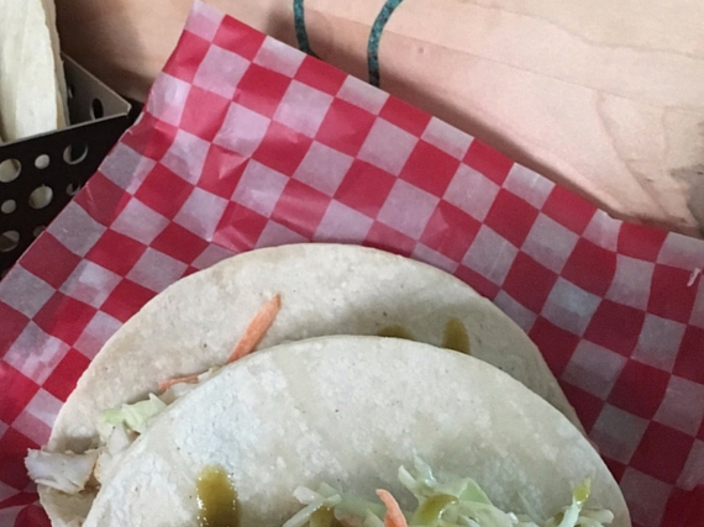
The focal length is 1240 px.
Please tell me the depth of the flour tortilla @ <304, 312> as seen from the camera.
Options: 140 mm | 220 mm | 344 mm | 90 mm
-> 344 mm
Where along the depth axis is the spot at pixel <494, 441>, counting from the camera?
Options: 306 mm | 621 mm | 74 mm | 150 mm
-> 306 mm
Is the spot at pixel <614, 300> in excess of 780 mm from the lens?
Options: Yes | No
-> No
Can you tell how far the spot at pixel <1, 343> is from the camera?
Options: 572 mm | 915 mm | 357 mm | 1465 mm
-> 357 mm
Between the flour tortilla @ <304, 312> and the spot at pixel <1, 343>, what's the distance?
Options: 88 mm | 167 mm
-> 88 mm
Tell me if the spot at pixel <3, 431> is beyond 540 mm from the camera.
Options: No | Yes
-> No
